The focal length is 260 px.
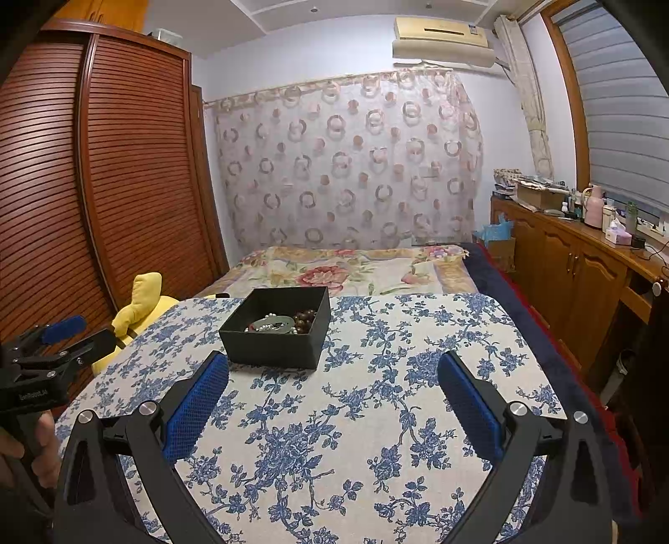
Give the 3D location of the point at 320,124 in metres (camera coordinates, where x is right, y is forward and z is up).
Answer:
(-0.104, 1.850, 1.311)

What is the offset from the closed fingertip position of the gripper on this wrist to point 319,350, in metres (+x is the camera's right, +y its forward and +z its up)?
(-0.020, 0.203, -0.052)

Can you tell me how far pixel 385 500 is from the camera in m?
0.15

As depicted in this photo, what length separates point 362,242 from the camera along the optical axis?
7.346 ft

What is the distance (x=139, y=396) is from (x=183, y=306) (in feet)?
0.94

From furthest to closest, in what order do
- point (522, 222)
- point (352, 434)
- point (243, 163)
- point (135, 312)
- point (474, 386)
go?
1. point (243, 163)
2. point (522, 222)
3. point (135, 312)
4. point (352, 434)
5. point (474, 386)

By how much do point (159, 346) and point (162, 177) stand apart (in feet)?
3.22

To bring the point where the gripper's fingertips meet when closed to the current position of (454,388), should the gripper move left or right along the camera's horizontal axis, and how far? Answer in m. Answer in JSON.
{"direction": "right", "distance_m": 0.046}

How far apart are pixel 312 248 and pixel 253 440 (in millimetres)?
2160

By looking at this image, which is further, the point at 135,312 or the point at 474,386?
the point at 135,312

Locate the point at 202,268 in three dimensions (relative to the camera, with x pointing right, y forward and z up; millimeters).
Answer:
(-735, 1310, 81)

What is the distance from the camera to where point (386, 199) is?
205.3cm

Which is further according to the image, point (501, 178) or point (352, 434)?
point (501, 178)

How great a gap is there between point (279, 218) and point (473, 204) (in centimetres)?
173.5

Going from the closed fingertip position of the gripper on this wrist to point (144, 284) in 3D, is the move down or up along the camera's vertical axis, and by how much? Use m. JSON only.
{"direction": "up", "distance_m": 0.030}

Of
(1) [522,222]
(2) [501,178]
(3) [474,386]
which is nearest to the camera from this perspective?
(3) [474,386]

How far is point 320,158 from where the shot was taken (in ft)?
6.48

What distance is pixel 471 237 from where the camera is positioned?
2015 millimetres

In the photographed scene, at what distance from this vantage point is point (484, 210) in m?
1.94

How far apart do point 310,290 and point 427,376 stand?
220 mm

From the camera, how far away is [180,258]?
1122 mm

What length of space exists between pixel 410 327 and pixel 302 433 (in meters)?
0.22

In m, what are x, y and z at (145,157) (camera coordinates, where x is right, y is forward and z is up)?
(-0.840, 0.820, 0.556)

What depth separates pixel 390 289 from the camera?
1.09m

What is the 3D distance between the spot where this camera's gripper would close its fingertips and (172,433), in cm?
8.8

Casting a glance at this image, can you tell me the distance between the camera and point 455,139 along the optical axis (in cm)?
170.6
